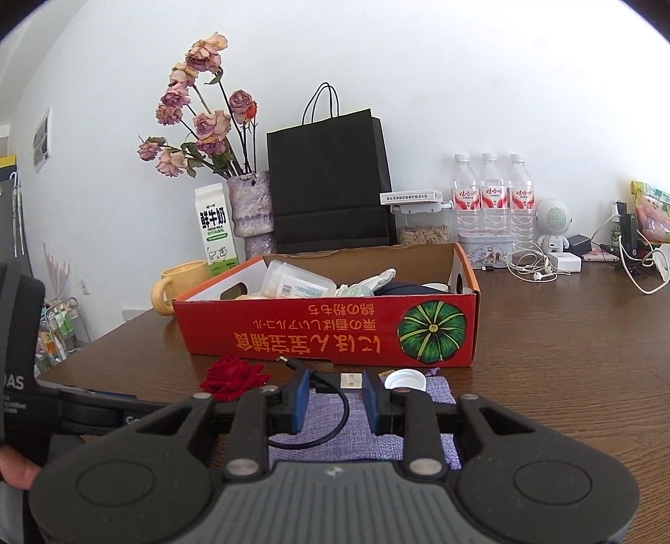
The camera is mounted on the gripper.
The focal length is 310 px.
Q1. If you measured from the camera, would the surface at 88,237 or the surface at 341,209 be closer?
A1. the surface at 341,209

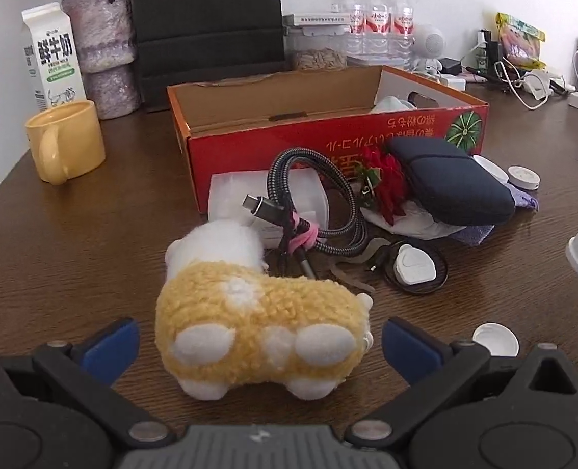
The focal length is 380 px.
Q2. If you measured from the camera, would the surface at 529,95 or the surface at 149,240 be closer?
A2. the surface at 149,240

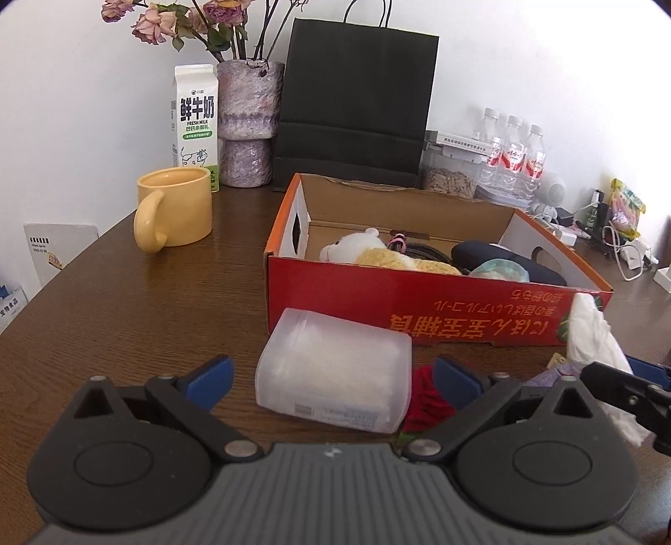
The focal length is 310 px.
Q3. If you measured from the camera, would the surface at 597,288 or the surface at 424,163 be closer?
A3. the surface at 597,288

